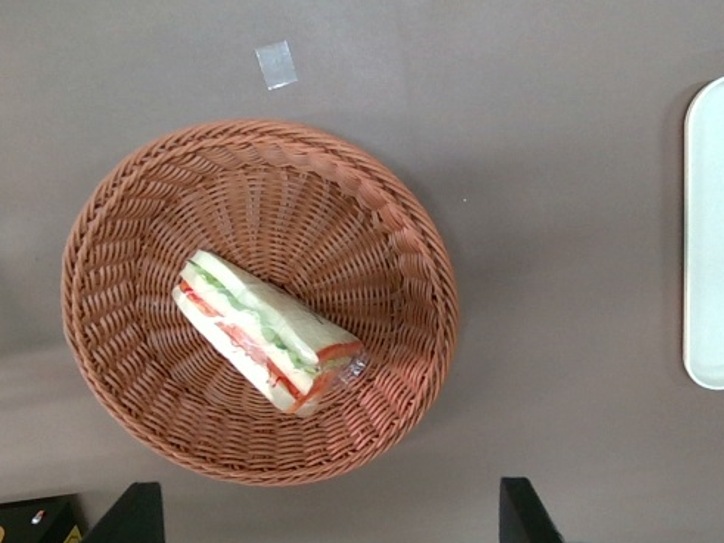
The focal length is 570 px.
Taking the point where the gripper's fingers meet when closed as the origin, give the x, y, z location of the sandwich in inches along the camera axes, x right, y down, z forward.
Answer: (-2.2, -0.6, 8.8)
